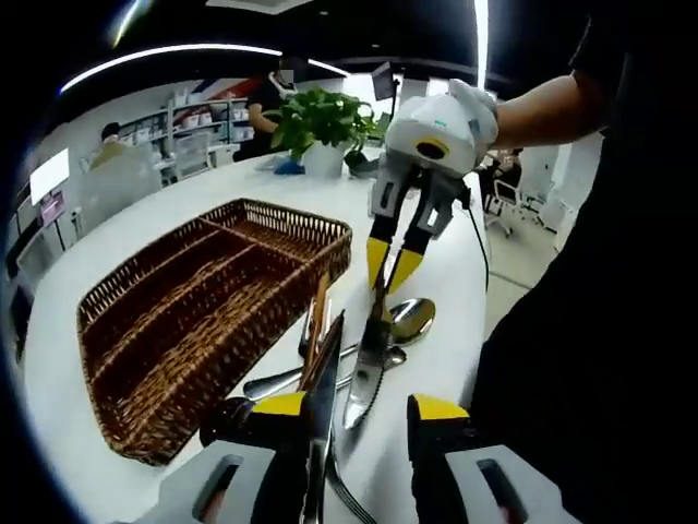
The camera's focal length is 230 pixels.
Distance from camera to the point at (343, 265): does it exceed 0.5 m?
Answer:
no
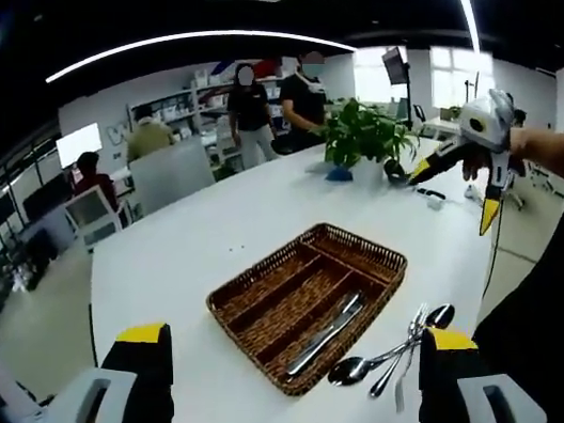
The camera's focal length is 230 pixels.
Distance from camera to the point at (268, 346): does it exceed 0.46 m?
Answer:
no
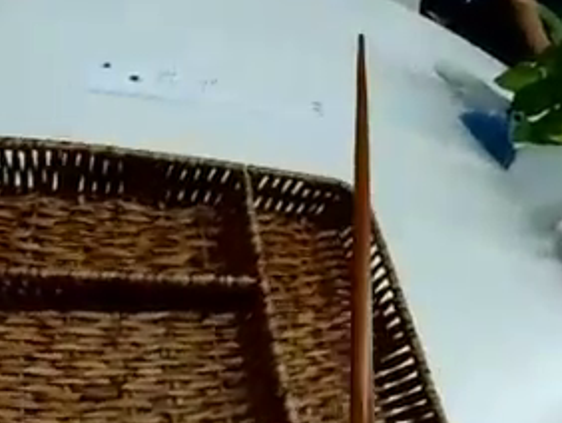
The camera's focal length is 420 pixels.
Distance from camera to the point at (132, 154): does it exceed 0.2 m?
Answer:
yes
